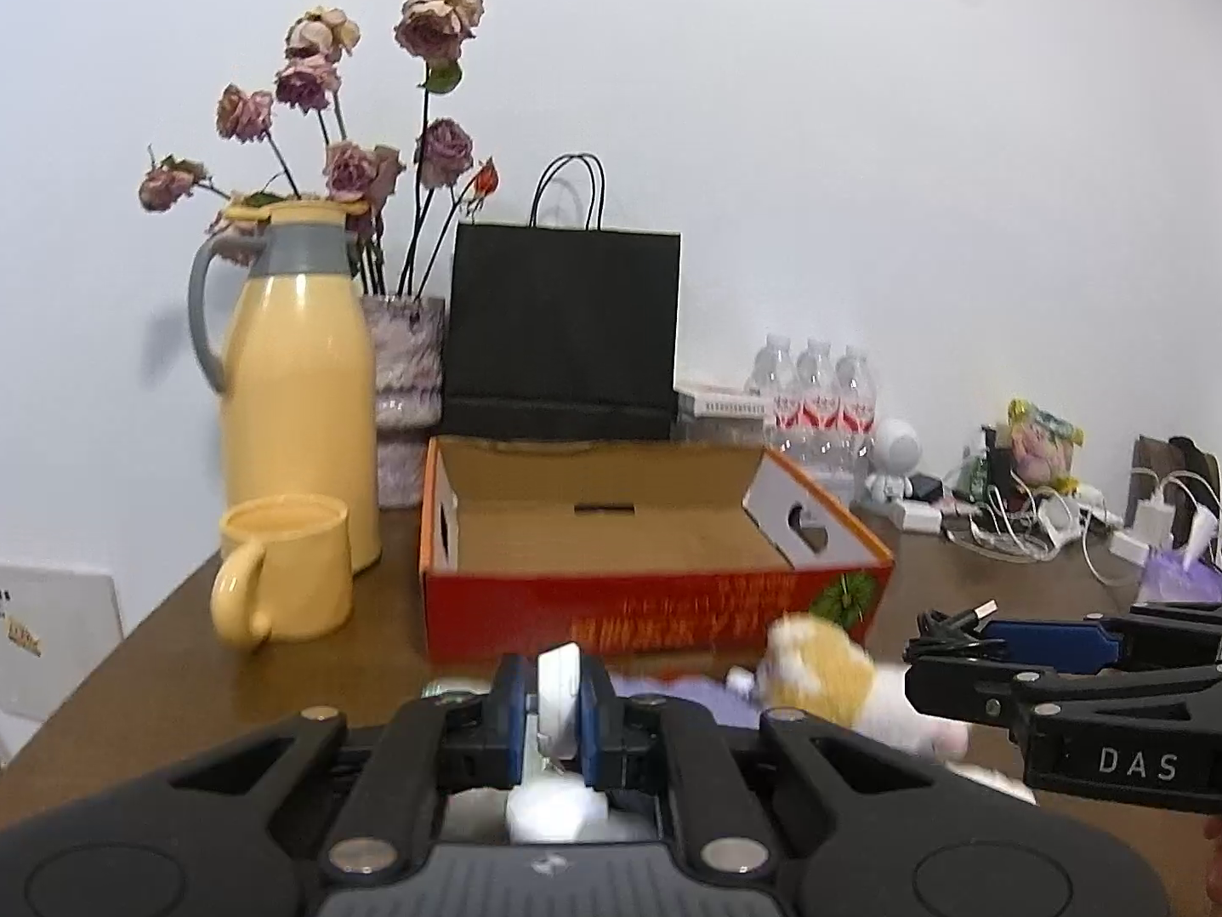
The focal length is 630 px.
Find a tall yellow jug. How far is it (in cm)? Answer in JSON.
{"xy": [296, 384], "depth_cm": 45.2}
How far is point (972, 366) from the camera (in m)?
0.808
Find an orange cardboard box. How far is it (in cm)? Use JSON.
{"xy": [653, 613], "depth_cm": 39.0}
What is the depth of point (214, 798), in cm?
6.4
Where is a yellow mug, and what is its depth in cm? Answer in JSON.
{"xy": [287, 579], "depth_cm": 39.1}
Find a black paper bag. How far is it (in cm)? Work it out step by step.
Position in the image: (564, 333)
Opposite edges: (450, 293), (677, 300)
Size in pixels = √((677 − 450)² + (300 − 293)²) = 227 px
Real size ≈ 24.8 cm
Distance = focal length × real size ÷ size in pixels = 630 × 24.8 ÷ 227 = 68.8 cm
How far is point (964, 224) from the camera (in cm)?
74.0
